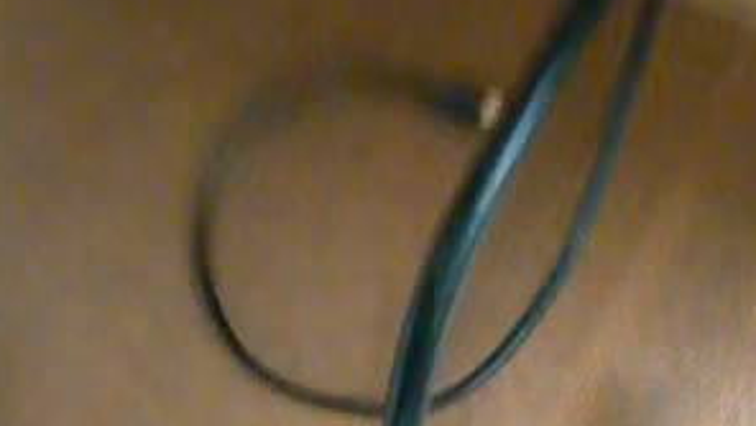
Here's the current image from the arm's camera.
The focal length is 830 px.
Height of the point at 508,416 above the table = 0.0 cm
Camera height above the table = 32.7 cm
